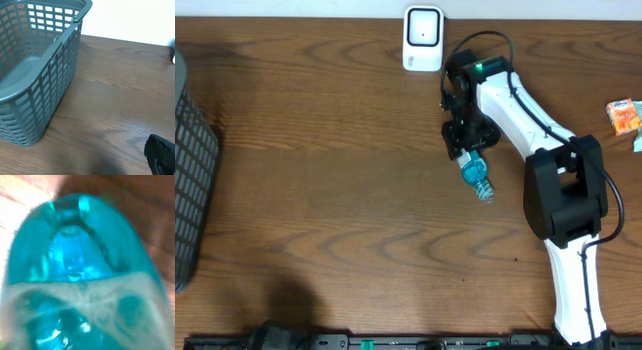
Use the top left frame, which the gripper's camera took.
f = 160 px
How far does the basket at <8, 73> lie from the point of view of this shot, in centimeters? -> 58.2
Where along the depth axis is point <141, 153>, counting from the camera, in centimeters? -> 44.0
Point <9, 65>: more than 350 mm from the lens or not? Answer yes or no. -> Yes.
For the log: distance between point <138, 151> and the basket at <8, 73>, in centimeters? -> 51.6
